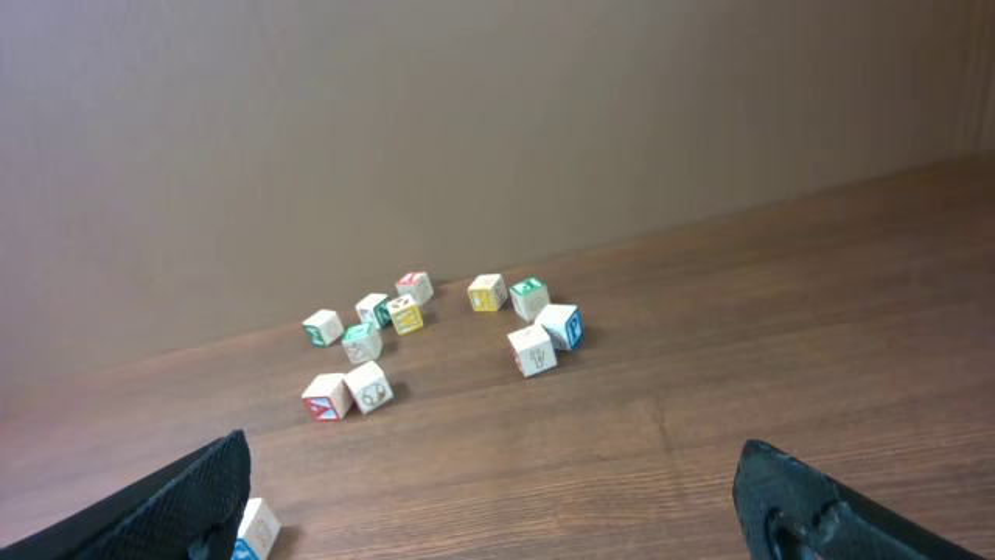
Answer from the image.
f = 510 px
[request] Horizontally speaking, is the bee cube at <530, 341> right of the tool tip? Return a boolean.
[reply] true
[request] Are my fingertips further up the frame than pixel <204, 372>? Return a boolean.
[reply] false
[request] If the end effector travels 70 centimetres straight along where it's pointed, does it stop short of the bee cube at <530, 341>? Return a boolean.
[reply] false
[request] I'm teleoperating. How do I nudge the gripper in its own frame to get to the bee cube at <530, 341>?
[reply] 3.0 centimetres right, 15.3 centimetres down, 29.3 centimetres forward
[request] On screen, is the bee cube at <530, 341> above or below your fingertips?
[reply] above
